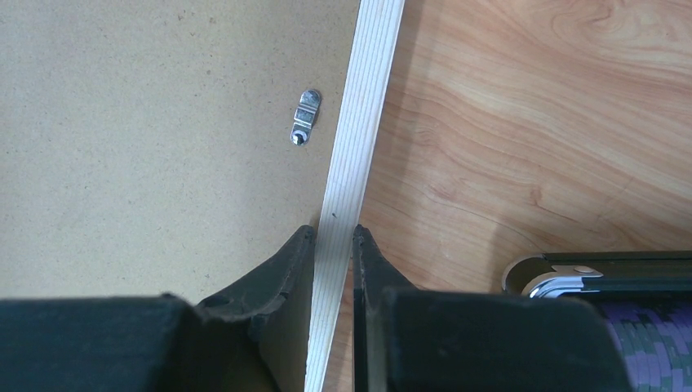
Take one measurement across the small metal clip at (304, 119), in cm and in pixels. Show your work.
True span ≈ 2.2 cm
Edges: (296, 144), (314, 90)
Span in the image = √((314 - 296)² + (144 - 90)²) = 57 px
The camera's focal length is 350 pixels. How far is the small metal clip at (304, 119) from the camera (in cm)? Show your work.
Distance = focal length × true span / span in the image = 350 × 2.2 / 57 = 13.5 cm
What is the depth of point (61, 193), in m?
0.16
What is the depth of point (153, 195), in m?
0.16
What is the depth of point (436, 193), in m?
0.15
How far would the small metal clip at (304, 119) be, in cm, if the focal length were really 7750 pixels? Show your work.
Distance = focal length × true span / span in the image = 7750 × 2.2 / 57 = 299.1 cm
